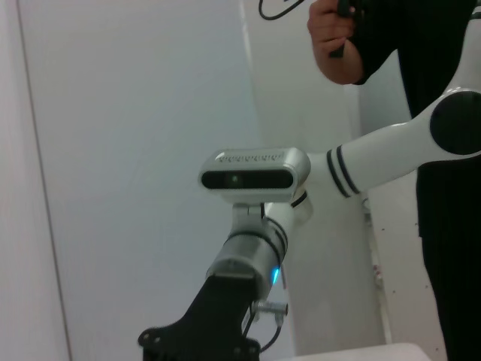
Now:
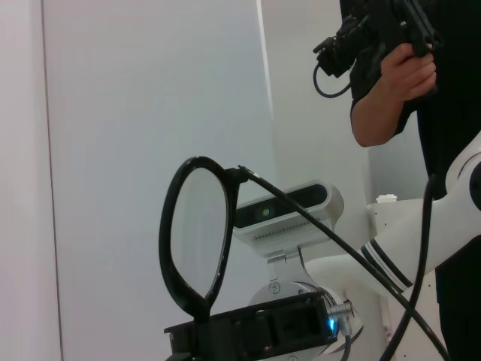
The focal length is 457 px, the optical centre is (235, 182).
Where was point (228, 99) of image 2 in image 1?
[204, 52]
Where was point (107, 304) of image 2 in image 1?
[103, 258]
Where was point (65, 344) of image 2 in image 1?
[66, 296]
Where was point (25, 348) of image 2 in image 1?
[28, 302]
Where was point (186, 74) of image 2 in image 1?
[161, 29]
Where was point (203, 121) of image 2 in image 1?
[181, 76]
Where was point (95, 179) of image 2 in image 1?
[79, 139]
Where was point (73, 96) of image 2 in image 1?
[50, 57]
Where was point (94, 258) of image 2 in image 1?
[86, 215]
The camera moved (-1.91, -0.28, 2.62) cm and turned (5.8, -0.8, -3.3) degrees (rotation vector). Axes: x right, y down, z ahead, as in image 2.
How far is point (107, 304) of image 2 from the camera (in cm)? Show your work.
In image 1: (103, 258)
Lens distortion: small
Corrected for the turn = (103, 258) rotated by (-5.8, 0.8, 3.3) degrees = (102, 298)
Shift in y = 298 - 304 = -6 px, too small to triangulate
Depth by eye ≈ 78.6 cm
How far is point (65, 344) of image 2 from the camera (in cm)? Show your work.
In image 1: (66, 296)
Lens distortion: small
Corrected for the turn = (66, 296) rotated by (-5.8, 0.8, 3.3) degrees = (60, 336)
Shift in y = 336 - 344 = -8 px, too small to triangulate
Depth by eye ≈ 78.8 cm
